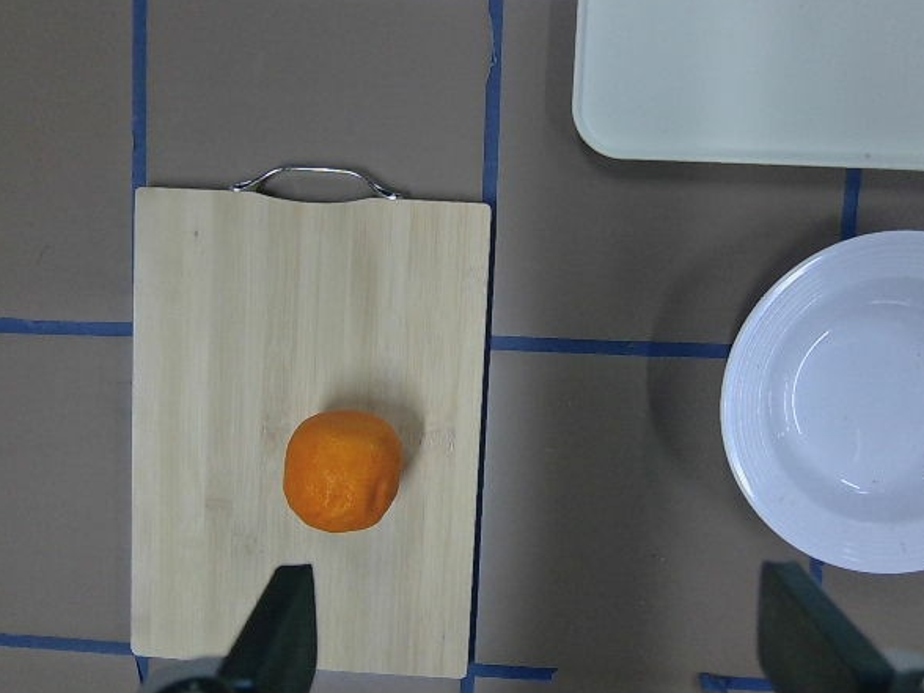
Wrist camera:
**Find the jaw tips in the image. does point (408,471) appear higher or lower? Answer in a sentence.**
In the image, point (408,471) appears higher than the jaw tips.

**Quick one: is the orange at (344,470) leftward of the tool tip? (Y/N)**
Y

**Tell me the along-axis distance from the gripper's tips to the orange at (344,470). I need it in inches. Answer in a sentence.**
The forward offset of the orange at (344,470) from the gripper's fingertips along the gripper's pointing direction is 10.4 inches.

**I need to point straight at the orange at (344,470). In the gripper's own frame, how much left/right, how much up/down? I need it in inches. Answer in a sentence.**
The in-plane displacement from the gripper axis to the orange at (344,470) amounts to 3.6 inches left and 2.4 inches down.

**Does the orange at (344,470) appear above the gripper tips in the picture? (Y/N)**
Y.

